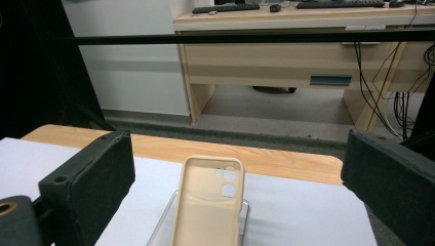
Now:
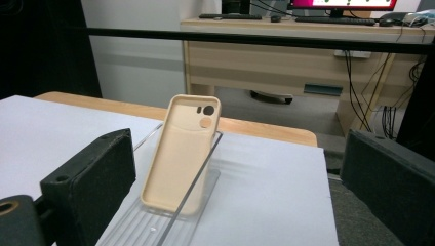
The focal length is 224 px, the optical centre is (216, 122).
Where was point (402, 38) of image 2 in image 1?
[416, 20]
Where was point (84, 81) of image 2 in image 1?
[79, 92]
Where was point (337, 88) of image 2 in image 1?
[345, 78]
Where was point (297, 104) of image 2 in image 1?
[301, 92]
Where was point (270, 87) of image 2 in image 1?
[274, 82]
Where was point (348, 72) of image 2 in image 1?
[357, 60]
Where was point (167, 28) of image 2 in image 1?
[160, 28]
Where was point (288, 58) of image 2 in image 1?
[292, 51]
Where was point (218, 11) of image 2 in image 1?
[211, 3]
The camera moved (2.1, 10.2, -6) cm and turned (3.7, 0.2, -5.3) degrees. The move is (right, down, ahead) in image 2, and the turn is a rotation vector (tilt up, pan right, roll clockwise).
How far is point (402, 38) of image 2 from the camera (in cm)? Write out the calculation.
In image 1: (416, 20)
Lens distortion: small
Corrected for the turn = (416, 20) rotated by (-3.7, -0.2, 5.3) degrees = (418, 55)
Disparity in y = 55 - 38 = 17 px
Pixels from centre = 55 - 122 = -67 px
Depth = (focal length · move down - pixels from centre · move ahead) / disparity = (224 · 10.2 - (-67) · (-6)) / 17 = (2284.8 - 402) / 17 = 1882.8 / 17 = 110.8 cm
